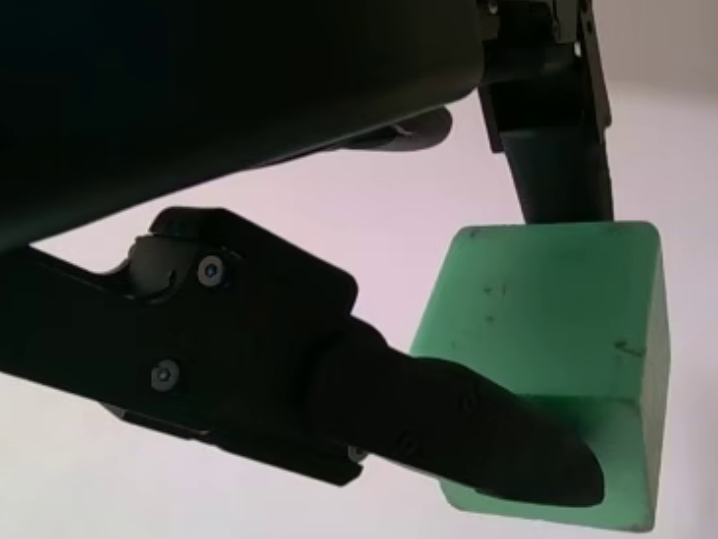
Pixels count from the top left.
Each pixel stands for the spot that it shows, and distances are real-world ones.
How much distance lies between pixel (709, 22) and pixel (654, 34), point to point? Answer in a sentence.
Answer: The distance is about 0.039 m.
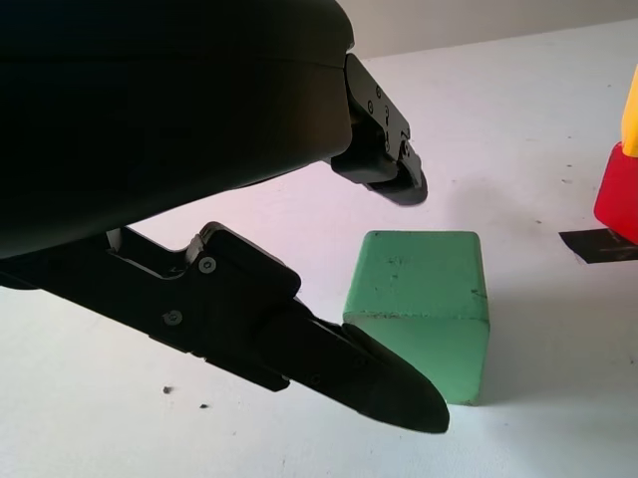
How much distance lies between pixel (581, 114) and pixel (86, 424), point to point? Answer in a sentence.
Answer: The distance is about 0.403 m.
